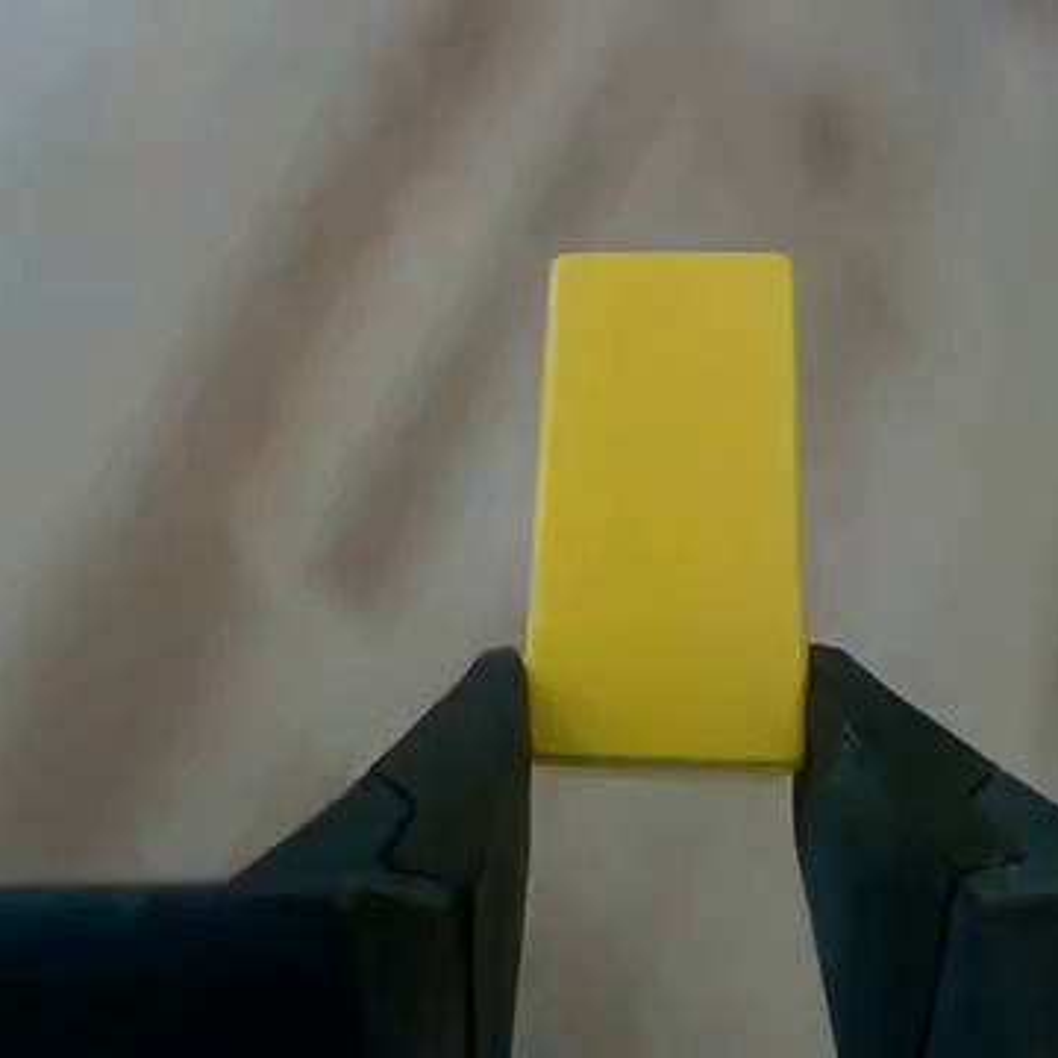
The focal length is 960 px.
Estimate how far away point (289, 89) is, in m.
0.323
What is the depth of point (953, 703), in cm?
28.4
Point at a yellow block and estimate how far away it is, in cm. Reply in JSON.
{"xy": [665, 621], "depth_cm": 9.7}
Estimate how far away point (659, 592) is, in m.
0.098
